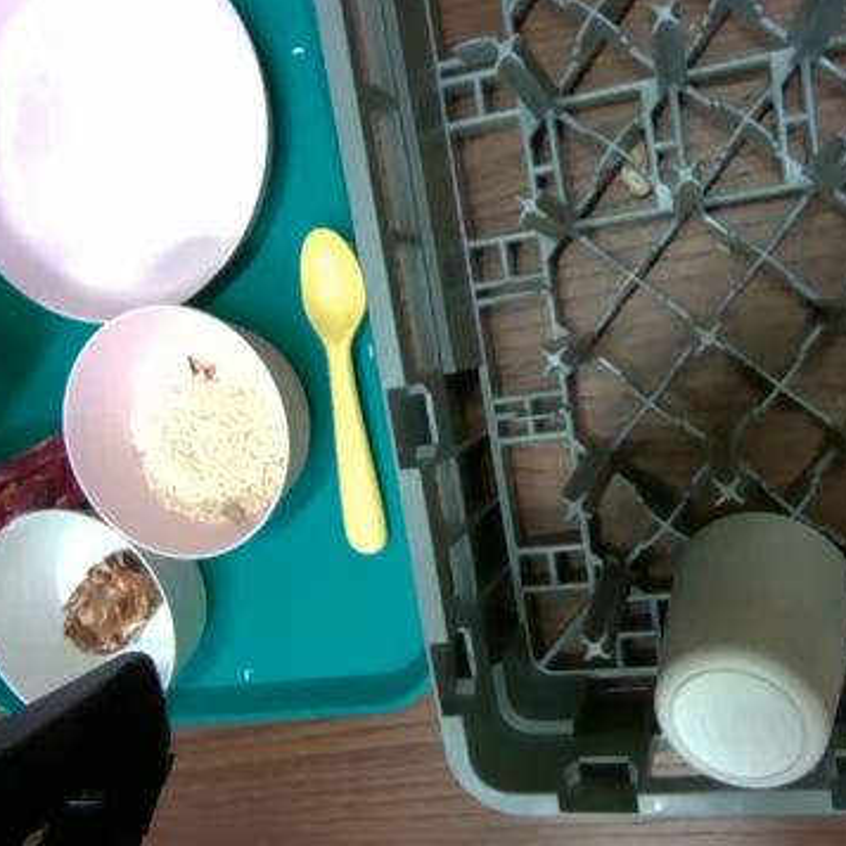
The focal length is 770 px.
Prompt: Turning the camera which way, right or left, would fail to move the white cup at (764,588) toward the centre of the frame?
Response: left

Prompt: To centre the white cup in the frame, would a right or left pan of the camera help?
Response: right

